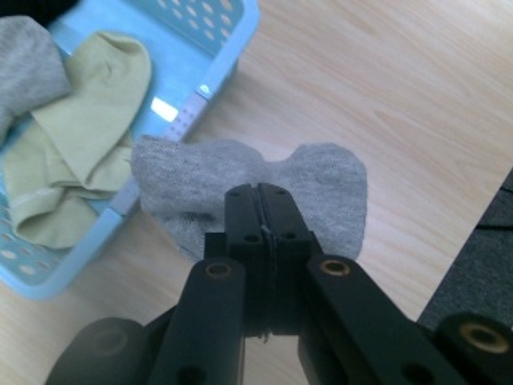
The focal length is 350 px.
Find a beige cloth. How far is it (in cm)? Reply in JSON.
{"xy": [64, 164], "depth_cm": 25.8}
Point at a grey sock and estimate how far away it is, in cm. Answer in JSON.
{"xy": [10, 76], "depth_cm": 25.3}
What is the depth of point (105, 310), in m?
0.27
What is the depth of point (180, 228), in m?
0.17
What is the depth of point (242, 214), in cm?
9.4
